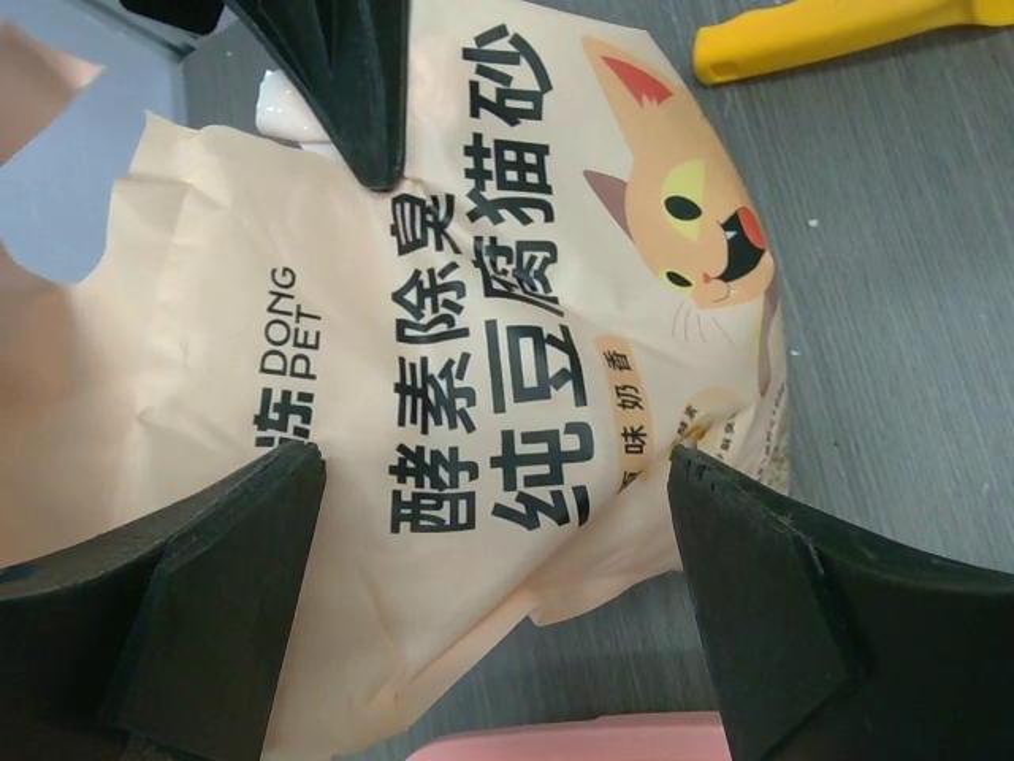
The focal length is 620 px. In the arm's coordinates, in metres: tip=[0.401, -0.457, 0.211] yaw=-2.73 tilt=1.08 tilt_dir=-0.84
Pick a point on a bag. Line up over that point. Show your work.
Bag: pixel (498, 336)
Where the gripper would land: (494, 460)
Offset right in the image ≈ -0.001 m
Offset up in the image ≈ 0.031 m
Image right, in the arm's axes = (cos(yaw), sin(yaw)) = (cos(-2.73), sin(-2.73)) = (-0.916, -0.400)
Image up, in the arm's axes = (-sin(yaw), cos(yaw)) = (0.400, -0.916)
Move = offset right × image right + offset up × image up = -0.001 × (-0.916, -0.400) + 0.031 × (0.400, -0.916) = (0.013, -0.028) m
Target = tip + move = (0.401, -0.457) + (0.013, -0.028) = (0.414, -0.485) m
Length of the move = √(0.013² + (-0.028)²) = 0.031 m
Already lined up (within 0.02 m)? 0.031 ≥ 0.02, so no
